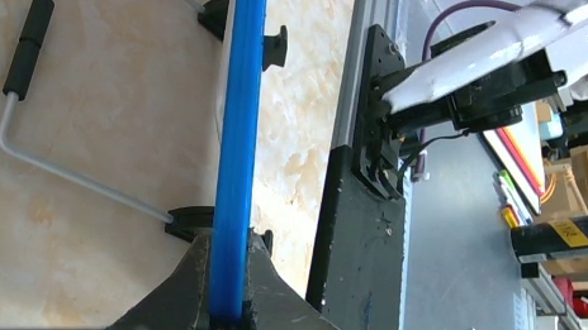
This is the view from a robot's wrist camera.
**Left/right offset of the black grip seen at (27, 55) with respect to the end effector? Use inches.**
About 3.6 inches to the left.

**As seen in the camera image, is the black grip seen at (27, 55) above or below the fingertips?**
The black grip seen at (27, 55) appears above the fingertips in the camera image.

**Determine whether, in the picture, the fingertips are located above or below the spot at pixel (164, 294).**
The fingertips appear above the spot at pixel (164, 294) in the picture.

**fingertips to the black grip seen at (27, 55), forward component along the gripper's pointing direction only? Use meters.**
Approximately 0.108 meters.

